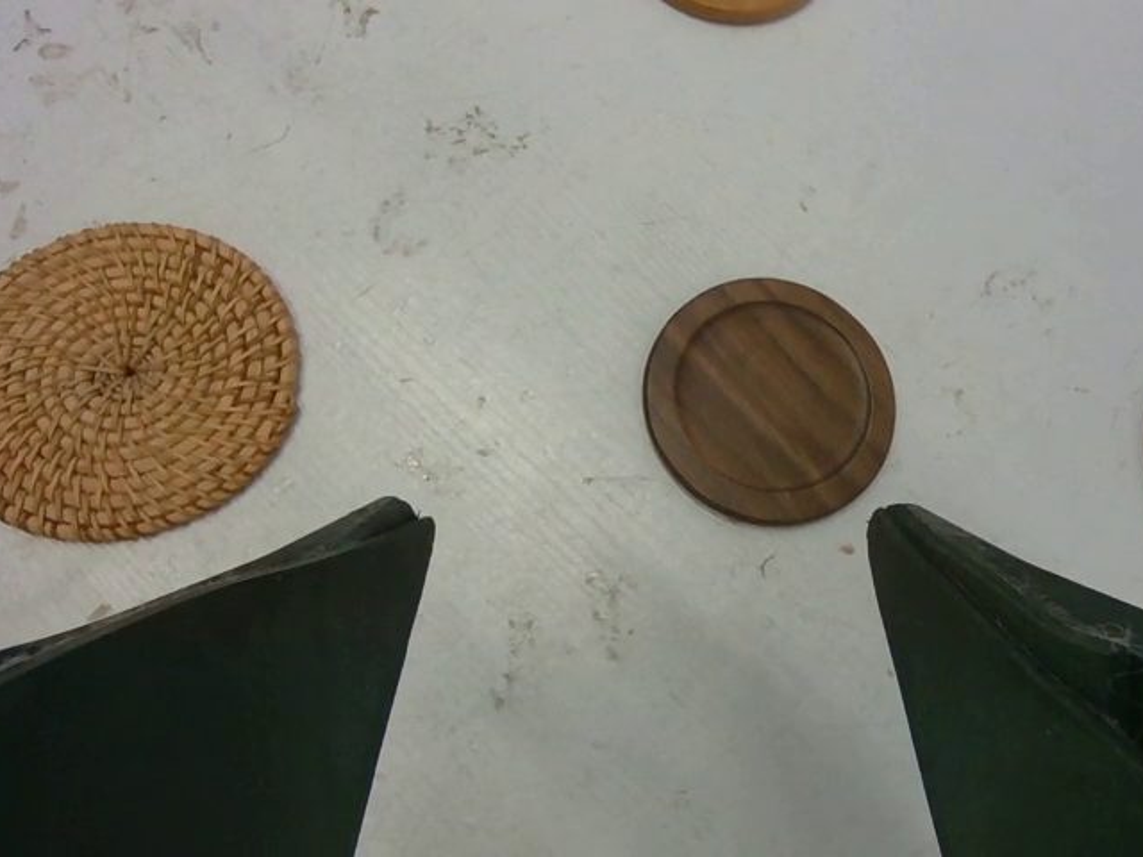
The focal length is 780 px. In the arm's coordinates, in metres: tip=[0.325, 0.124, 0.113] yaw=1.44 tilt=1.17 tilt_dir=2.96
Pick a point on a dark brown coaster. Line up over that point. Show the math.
Dark brown coaster: at (768, 379)
Going straight down, the gripper lands at: (608, 579)
Offset right in the image: about 0.055 m
Offset up in the image: about 0.069 m
Image right, in the arm's axes = (cos(yaw), sin(yaw)) = (cos(1.44), sin(1.44)) = (0.130, 0.991)
Image up, in the arm's axes = (-sin(yaw), cos(yaw)) = (-0.991, 0.130)
Move = offset right * image right + offset up * image up = 0.055 * (0.130, 0.991) + 0.069 * (-0.991, 0.130) = (-0.061, 0.063) m
Target = tip + move = (0.325, 0.124) + (-0.061, 0.063) = (0.264, 0.187) m
Distance to move = sqrt((-0.061)^2 + 0.063^2) = 0.088 m
Lined up already (within 0.02 m)? 0.088 >= 0.02, so no
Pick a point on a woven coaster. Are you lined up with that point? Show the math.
Woven coaster: at (116, 379)
Going straight down, the gripper lands at: (608, 579)
Offset right in the image: about -0.158 m
Offset up in the image: about 0.060 m
Image right, in the arm's axes = (cos(yaw), sin(yaw)) = (cos(1.44), sin(1.44)) = (0.130, 0.991)
Image up, in the arm's axes = (-sin(yaw), cos(yaw)) = (-0.991, 0.130)
Move = offset right * image right + offset up * image up = -0.158 * (0.130, 0.991) + 0.060 * (-0.991, 0.130) = (-0.080, -0.149) m
Target = tip + move = (0.325, 0.124) + (-0.080, -0.149) = (0.245, -0.025) m
Distance to move = sqrt((-0.080)^2 + (-0.149)^2) = 0.169 m
Lined up (within 0.02 m)? 0.169 >= 0.02, so no
